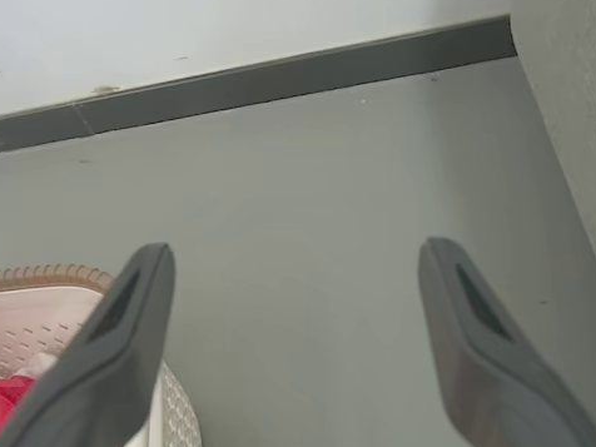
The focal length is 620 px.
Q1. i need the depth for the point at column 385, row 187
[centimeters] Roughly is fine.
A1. 51 centimetres

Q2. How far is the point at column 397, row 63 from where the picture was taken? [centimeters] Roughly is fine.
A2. 57 centimetres

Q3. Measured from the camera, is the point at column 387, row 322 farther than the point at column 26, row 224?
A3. no

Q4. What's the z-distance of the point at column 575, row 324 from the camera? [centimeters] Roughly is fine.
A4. 41 centimetres

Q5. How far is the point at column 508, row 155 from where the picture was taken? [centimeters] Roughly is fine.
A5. 50 centimetres

